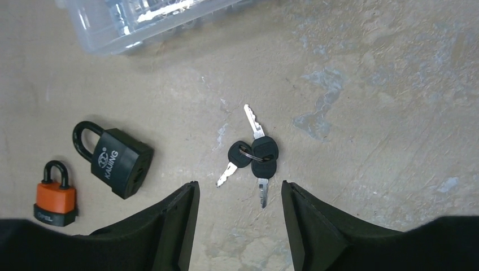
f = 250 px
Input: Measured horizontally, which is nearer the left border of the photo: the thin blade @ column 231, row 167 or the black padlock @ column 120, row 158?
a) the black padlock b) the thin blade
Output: a) the black padlock
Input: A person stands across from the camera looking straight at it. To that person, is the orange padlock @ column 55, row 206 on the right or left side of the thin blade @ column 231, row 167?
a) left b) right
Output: b) right
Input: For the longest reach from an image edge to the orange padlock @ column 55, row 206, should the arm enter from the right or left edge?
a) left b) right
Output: b) right
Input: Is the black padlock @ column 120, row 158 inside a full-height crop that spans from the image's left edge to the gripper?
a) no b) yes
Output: b) yes
